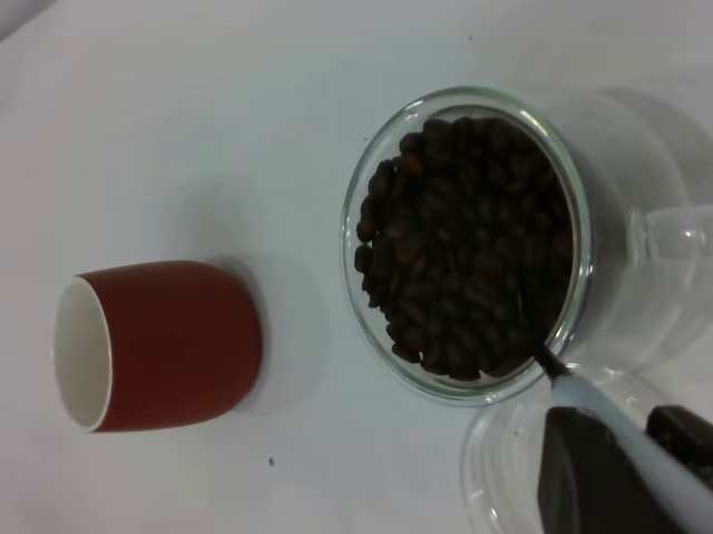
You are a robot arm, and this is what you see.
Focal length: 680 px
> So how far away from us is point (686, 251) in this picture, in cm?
21.5 cm
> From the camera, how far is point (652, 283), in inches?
8.8 in
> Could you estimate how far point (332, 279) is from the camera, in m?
0.335 m
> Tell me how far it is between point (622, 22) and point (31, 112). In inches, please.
21.4 in
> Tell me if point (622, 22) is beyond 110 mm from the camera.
yes
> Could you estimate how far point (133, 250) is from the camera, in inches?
19.2 in
